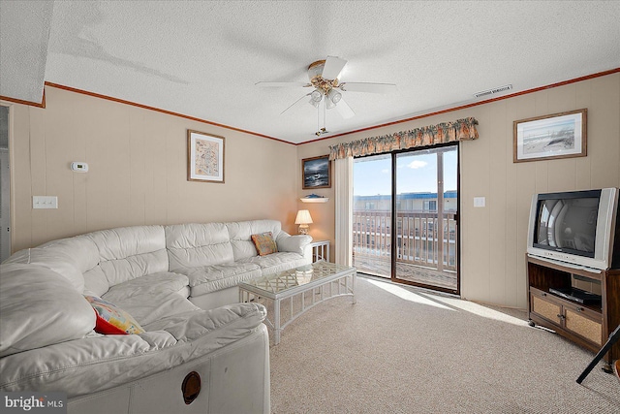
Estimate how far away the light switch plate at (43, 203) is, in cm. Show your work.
Edges: (32, 202), (58, 202)
Physical span ≈ 26.0 cm
Span in pixels = 58 - 32 = 26 px
Focal length ≈ 260 px
Distance = focal length * physical span / span in pixels = 260 * 26.0 / 26 = 260.0 cm
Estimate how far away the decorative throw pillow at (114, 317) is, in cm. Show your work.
Edges: (85, 298), (144, 330)
Physical span ≈ 31.7 cm
Span in pixels = sqrt((144 - 85)^2 + (330 - 298)^2) = 67 px
Distance = focal length * physical span / span in pixels = 260 * 31.7 / 67 = 123.0 cm
